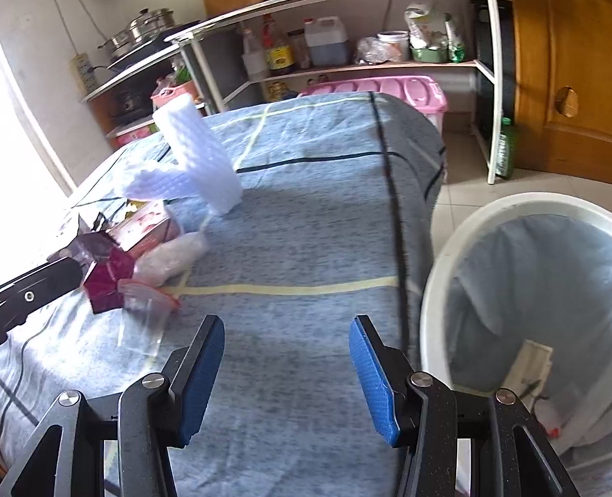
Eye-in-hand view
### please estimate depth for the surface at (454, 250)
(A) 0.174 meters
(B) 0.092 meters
(A) 0.174 meters

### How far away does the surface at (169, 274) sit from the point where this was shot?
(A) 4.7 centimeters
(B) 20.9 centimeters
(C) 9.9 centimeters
(B) 20.9 centimeters

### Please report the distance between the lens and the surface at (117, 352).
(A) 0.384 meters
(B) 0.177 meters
(B) 0.177 meters

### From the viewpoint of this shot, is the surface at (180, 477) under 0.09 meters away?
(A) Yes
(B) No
(B) No

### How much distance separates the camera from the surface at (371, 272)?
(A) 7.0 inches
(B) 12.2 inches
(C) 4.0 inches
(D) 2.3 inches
(A) 7.0 inches

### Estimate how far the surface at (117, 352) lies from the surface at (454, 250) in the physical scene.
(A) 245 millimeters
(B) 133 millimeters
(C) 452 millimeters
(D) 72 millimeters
(A) 245 millimeters

